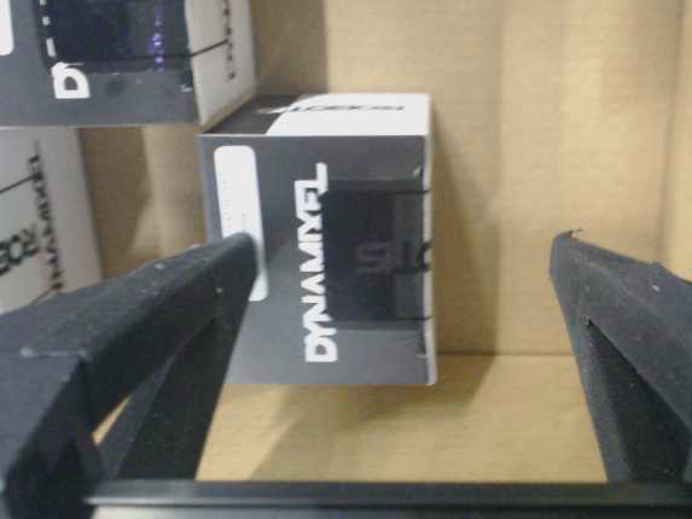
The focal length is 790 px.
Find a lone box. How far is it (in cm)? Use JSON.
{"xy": [325, 243], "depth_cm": 16.3}
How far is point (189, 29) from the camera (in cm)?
14.8
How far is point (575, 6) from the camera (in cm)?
19.4
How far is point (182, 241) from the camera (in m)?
0.220
